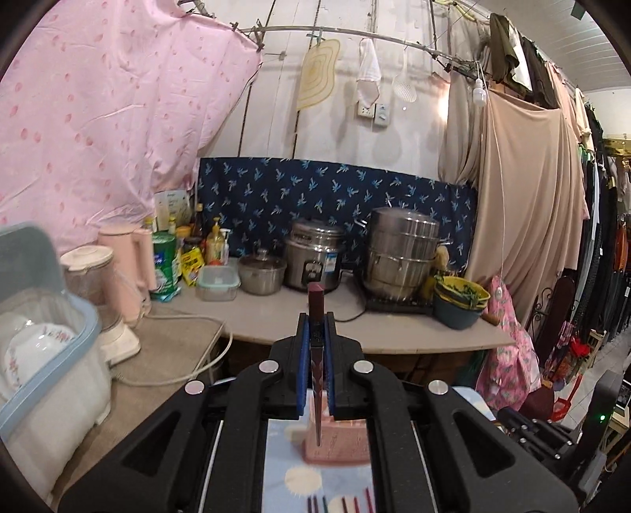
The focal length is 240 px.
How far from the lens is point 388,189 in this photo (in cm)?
109.8

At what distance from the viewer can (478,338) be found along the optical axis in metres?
0.714

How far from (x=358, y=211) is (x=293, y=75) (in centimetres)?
82.5

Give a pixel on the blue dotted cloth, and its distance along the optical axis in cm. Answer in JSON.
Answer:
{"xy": [292, 458], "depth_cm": 31.6}

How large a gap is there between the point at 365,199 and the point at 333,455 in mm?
1027

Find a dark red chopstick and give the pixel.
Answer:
(316,300)

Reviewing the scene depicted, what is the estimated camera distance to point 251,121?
1.101 metres

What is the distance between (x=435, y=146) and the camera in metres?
1.159

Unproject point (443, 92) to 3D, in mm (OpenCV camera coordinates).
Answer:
(758, -979, 1059)

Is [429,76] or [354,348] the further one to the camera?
[429,76]

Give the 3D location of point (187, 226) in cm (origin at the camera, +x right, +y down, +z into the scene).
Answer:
(-59.7, -13.7, 100.5)

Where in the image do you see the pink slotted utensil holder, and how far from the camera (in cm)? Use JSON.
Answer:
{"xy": [335, 444], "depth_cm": 28.7}

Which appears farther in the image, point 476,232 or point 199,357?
point 476,232

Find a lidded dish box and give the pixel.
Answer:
(43,347)

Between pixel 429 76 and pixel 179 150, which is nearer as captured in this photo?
pixel 179 150

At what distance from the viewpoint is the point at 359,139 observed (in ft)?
3.757

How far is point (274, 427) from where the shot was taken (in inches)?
15.04

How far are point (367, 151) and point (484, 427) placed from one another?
4.227 feet

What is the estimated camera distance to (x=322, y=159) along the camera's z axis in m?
1.169

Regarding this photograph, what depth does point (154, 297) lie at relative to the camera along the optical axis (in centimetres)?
66.1

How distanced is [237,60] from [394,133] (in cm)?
90.4
